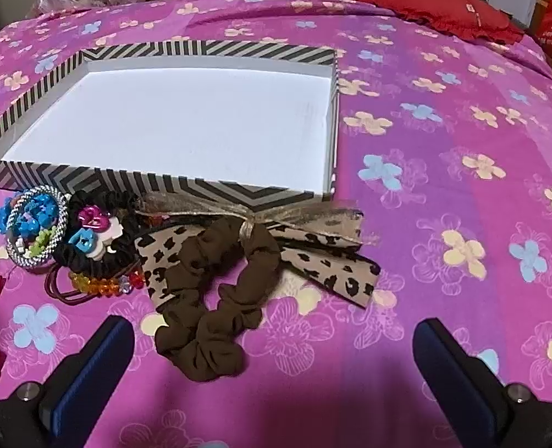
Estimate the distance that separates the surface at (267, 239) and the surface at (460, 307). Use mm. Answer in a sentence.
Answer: Measured point to point, the surface at (267, 239) and the surface at (460, 307) are 122 mm apart.
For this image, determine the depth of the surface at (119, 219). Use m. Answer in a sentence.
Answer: Looking through the camera, the surface at (119, 219) is about 0.20 m away.
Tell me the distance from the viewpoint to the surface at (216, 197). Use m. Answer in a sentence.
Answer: The estimated depth of the surface at (216, 197) from the camera is 0.19 m.
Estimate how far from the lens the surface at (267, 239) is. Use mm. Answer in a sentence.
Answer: In camera coordinates, the surface at (267, 239) has a depth of 174 mm.
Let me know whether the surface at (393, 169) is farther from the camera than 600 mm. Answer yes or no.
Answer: no
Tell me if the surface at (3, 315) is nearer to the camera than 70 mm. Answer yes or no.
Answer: no
